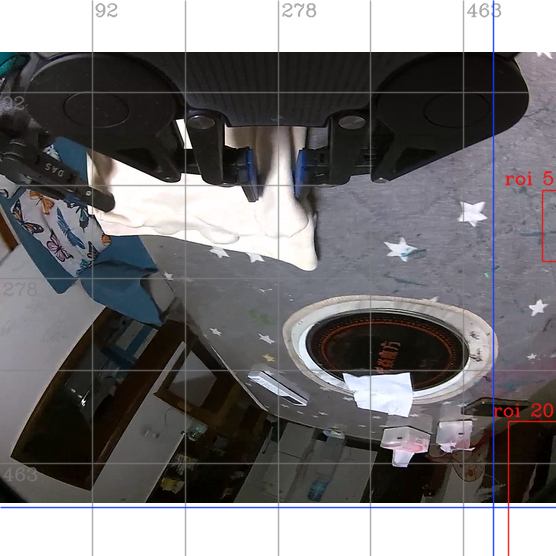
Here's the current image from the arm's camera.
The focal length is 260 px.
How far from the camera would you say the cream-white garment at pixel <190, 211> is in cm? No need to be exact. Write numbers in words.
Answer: Twenty-one centimetres
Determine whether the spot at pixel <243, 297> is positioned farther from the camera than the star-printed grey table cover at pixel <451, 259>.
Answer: Yes
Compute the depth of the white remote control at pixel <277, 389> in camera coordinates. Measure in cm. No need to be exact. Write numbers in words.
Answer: Fifty-two centimetres
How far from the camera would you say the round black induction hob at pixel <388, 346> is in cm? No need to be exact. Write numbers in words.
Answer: Thirty centimetres
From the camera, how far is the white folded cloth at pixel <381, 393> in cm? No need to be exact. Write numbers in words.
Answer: Thirty-eight centimetres
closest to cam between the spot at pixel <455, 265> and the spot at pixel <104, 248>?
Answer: The spot at pixel <455, 265>
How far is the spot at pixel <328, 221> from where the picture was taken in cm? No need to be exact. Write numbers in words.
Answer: Twenty-one centimetres
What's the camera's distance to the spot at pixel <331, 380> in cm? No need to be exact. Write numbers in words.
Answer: Forty-two centimetres
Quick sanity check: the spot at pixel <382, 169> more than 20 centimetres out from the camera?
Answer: No
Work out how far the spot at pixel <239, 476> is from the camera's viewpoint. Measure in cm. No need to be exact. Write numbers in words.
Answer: Three hundred twenty-two centimetres
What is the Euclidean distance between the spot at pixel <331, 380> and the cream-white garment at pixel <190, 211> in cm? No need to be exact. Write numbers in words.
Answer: Thirty-eight centimetres
